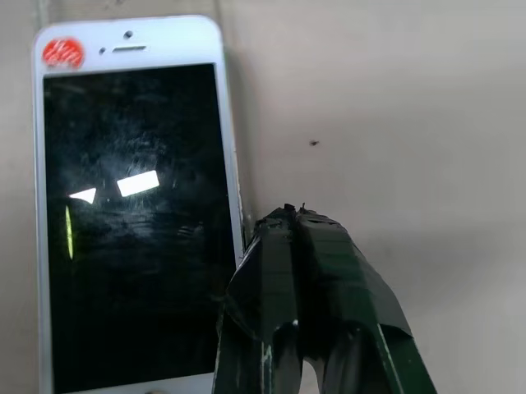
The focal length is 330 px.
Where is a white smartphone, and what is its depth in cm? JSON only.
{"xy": [140, 213], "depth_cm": 9.7}
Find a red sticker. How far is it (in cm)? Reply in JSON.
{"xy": [61, 51], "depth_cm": 9.9}
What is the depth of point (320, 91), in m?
0.113
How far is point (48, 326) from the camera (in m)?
0.091
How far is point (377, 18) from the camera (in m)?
0.118
